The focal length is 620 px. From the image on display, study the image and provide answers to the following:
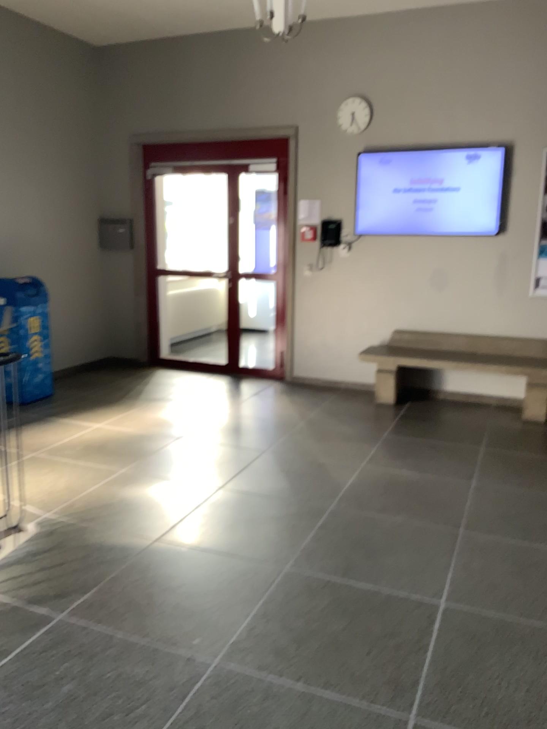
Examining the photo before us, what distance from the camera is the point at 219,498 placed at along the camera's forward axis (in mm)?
3500

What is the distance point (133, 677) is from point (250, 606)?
562 mm

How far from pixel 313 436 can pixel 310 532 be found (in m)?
1.53

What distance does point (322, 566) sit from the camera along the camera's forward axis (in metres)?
2.79

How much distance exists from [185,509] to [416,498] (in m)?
1.32

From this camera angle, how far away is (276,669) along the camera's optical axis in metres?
2.13

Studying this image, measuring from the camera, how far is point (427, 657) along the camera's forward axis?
2.20 metres

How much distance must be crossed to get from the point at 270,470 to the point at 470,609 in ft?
5.53

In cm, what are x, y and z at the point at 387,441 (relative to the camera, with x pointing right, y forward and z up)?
(83, 451, -58)

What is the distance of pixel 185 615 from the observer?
2.44 m

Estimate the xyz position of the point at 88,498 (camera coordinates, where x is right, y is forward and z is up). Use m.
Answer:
(-1.05, 3.47, -0.77)

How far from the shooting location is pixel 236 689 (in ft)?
6.68

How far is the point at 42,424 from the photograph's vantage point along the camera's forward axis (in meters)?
4.66

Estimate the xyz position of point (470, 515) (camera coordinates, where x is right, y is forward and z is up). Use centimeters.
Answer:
(106, 333, -83)

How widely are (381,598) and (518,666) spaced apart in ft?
1.89

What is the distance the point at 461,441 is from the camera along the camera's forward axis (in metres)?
4.55

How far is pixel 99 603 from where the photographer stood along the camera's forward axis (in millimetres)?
2502
